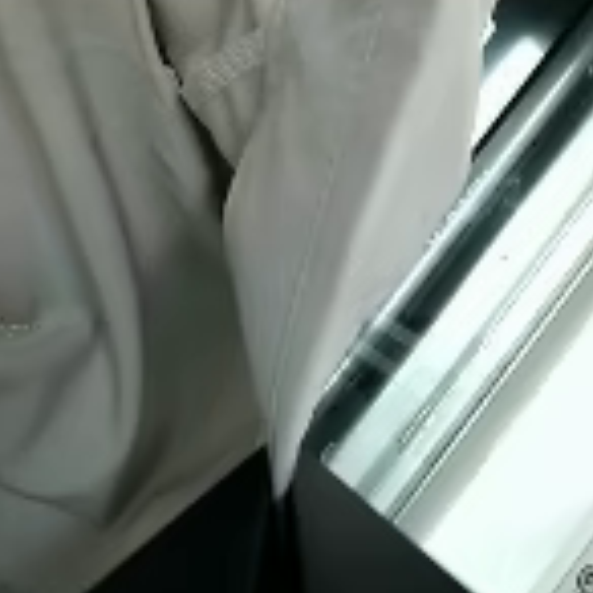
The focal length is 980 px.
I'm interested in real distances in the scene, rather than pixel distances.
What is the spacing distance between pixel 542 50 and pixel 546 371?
0.103 m

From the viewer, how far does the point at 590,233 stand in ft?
1.066

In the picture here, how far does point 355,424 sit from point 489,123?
3.90 inches

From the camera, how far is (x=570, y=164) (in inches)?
12.33

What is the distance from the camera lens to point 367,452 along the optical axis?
0.304 m

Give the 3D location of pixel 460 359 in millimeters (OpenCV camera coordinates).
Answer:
(52, 20, 311)

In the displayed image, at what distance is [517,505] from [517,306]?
7.0cm

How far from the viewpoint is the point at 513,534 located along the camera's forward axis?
338 mm

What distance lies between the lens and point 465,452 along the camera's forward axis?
0.316 m

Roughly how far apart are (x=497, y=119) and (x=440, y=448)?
103mm

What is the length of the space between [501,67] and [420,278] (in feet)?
0.216

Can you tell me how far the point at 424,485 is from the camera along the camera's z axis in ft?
1.023

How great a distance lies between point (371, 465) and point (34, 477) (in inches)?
4.25

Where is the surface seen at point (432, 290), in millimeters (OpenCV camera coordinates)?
(42, -2, 303)

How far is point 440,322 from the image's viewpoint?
0.307 meters

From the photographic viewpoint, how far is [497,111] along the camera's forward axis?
29.4 centimetres

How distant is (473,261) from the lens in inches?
12.08

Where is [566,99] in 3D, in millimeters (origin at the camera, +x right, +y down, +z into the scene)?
(82, -60, 305)
